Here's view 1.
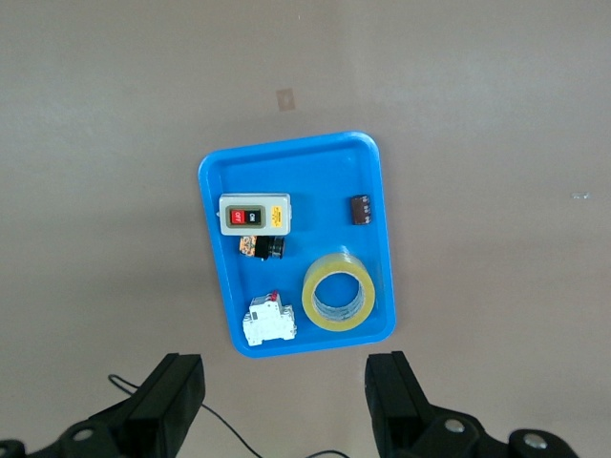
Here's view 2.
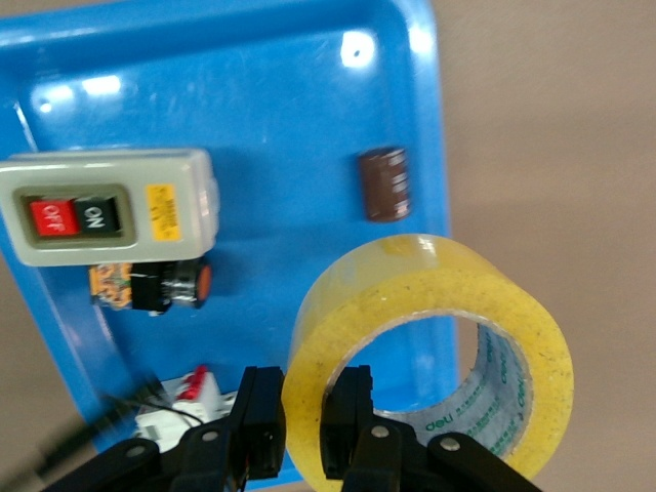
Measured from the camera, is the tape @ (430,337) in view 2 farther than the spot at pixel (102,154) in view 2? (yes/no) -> Yes
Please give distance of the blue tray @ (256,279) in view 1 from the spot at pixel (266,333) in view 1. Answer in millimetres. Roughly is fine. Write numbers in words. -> Eighty-eight millimetres
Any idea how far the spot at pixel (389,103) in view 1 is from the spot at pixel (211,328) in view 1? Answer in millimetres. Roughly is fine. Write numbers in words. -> Four hundred fifty-seven millimetres
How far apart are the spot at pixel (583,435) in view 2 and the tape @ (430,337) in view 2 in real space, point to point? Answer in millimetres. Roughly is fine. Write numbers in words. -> Two hundred five millimetres
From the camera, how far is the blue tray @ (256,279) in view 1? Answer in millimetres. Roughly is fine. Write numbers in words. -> Six hundred one millimetres
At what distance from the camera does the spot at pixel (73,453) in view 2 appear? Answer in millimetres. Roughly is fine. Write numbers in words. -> Two hundred fifty-eight millimetres
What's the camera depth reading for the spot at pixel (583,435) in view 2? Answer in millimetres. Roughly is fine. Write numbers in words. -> Three hundred fifty-eight millimetres
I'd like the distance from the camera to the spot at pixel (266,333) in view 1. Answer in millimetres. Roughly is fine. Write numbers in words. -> Five hundred eighty-one millimetres
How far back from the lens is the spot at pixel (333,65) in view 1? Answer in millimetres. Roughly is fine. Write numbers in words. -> Five hundred twenty-nine millimetres
